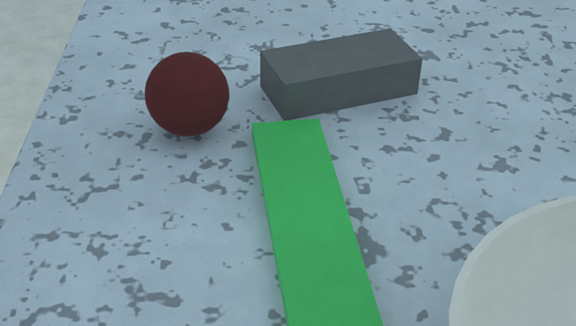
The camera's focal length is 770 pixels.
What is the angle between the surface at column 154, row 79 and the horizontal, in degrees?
51°
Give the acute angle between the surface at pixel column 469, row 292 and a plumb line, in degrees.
19°
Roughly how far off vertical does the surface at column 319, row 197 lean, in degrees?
90°
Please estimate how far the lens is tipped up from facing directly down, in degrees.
52°
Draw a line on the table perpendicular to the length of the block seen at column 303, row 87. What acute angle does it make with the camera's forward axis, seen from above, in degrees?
22°
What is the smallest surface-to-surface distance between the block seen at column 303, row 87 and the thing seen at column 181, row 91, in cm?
2.6cm
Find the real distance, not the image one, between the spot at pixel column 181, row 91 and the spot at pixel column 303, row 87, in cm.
6.3cm
